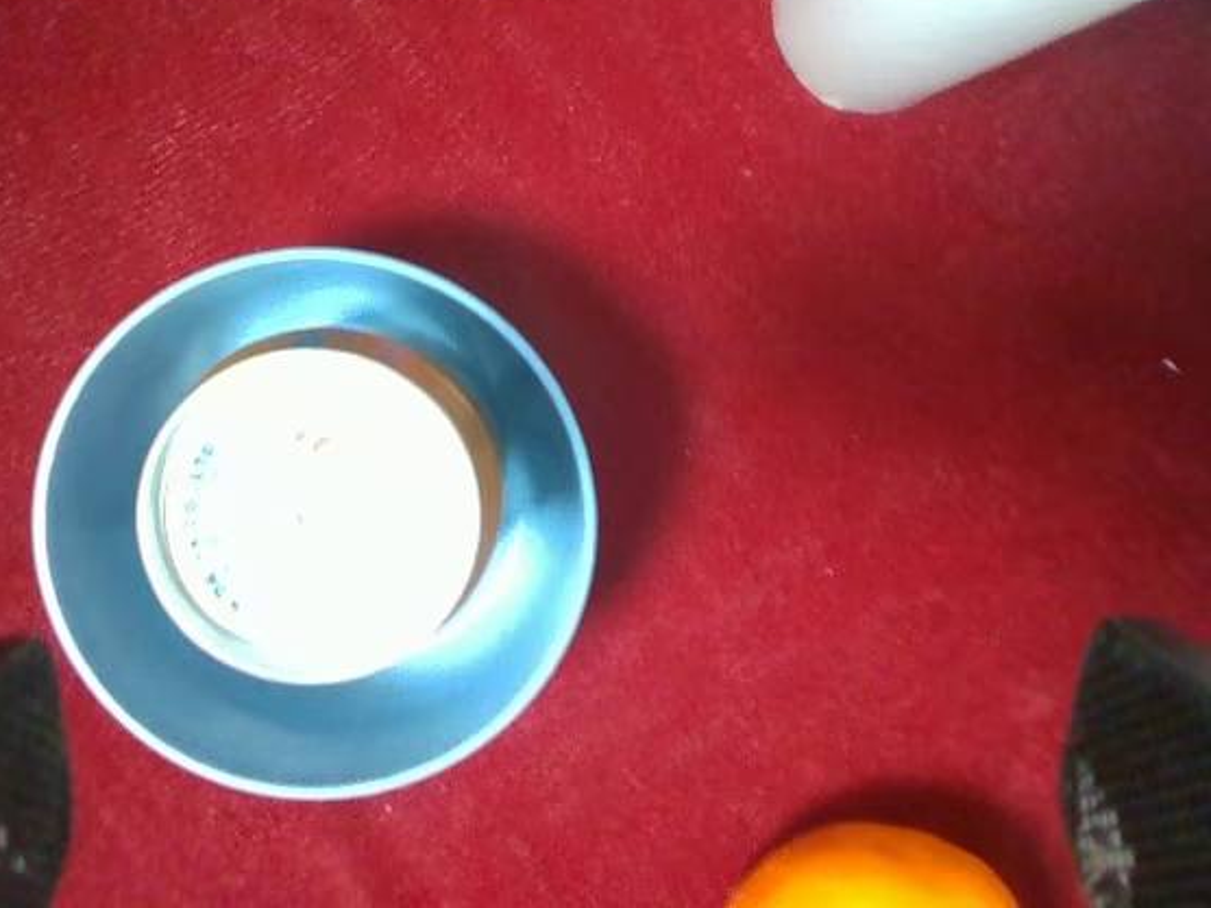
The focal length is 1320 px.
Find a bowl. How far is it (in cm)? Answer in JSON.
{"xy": [534, 538], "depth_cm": 30.3}
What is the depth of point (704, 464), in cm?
32.6
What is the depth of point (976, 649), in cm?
33.0
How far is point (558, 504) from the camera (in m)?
0.286
